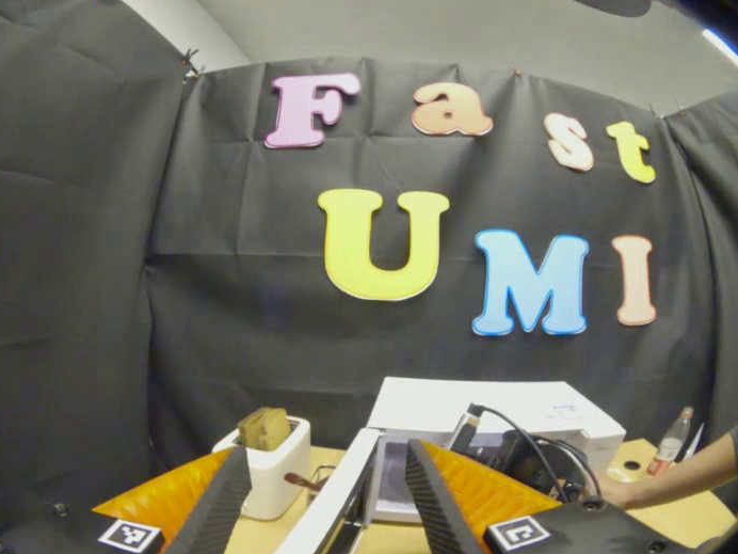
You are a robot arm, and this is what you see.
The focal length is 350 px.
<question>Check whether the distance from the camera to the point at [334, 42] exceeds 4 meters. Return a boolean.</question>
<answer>false</answer>
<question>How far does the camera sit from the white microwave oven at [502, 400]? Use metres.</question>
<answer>about 0.577 meters</answer>
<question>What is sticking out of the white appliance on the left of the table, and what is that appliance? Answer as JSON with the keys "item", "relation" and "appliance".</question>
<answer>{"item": "slices of bread", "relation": "in", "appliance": "toaster"}</answer>
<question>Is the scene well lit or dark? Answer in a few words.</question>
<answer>Well lit</answer>
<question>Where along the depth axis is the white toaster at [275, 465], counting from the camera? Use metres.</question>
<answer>about 0.468 meters</answer>
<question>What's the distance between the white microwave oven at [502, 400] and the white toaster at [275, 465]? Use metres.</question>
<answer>about 0.434 meters</answer>
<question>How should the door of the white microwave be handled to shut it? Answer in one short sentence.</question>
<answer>Push the open door gently towards the body of the microwave, making sure nothing is in its way.</answer>
